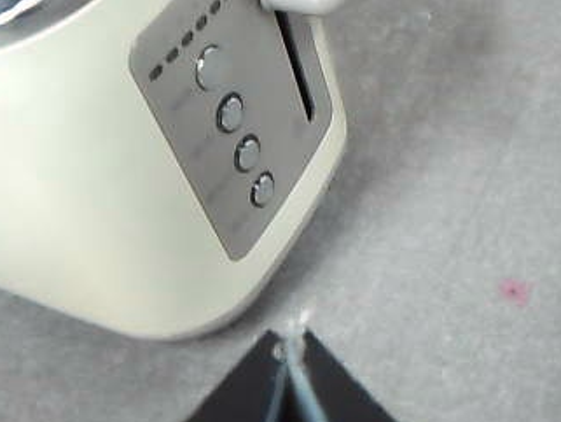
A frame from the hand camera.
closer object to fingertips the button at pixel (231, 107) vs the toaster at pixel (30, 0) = the toaster
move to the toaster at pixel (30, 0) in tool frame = left: 6.8 cm, up: 4.5 cm, forward: 8.9 cm
